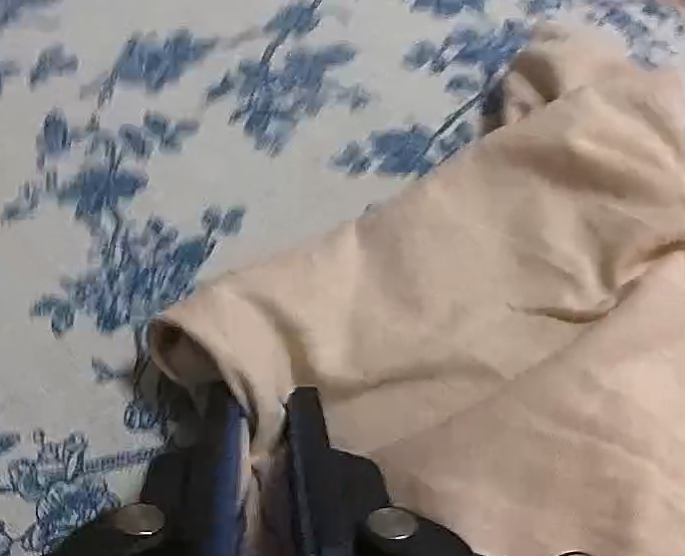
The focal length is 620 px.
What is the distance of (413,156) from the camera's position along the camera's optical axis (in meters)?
0.183

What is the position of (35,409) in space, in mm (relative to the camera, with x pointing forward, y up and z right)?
(123, -30, -68)

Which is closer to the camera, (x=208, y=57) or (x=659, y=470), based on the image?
(x=659, y=470)

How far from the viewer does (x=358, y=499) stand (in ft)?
0.293

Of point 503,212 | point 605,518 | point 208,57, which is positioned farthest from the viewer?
point 208,57

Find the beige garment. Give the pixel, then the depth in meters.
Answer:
(623,380), 0.120 meters

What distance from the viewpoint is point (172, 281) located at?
14.7 centimetres

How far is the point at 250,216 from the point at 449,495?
0.090 metres

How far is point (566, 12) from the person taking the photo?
25.0cm

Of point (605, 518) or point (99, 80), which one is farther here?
point (99, 80)

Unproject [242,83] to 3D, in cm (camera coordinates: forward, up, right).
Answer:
(18.8, 6.2, -3.1)

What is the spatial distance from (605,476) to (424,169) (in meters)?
0.105

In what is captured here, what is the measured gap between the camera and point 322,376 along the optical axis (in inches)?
5.00

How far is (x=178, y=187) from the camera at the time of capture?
0.162 m

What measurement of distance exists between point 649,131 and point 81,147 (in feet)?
0.574

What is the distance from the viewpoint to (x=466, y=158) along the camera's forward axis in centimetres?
16.9

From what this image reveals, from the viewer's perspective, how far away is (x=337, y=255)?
0.144 metres

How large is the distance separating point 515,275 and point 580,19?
0.167 m
